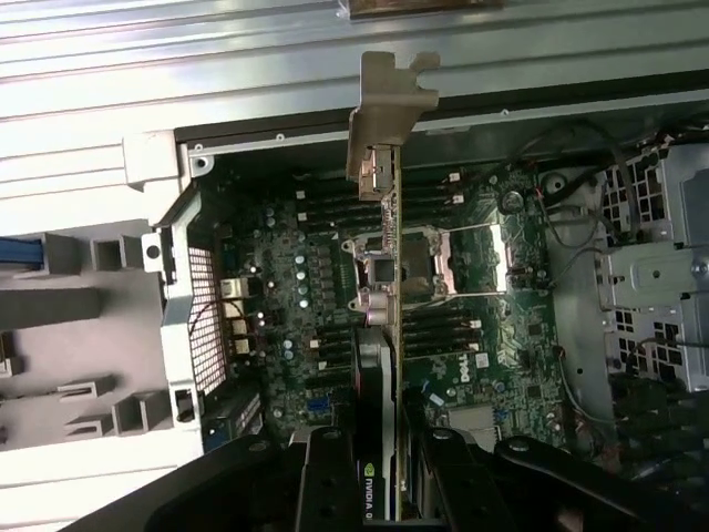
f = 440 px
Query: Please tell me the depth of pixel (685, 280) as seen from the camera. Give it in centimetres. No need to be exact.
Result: Approx. 34 centimetres.
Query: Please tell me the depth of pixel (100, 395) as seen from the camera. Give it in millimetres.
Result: Approx. 400 millimetres.
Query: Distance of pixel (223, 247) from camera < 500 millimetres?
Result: Yes.
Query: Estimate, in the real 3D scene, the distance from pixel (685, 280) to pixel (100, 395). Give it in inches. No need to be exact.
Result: Approx. 20 inches.
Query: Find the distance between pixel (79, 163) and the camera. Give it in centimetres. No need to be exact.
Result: Approx. 43 centimetres.
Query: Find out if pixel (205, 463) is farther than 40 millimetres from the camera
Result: Yes.
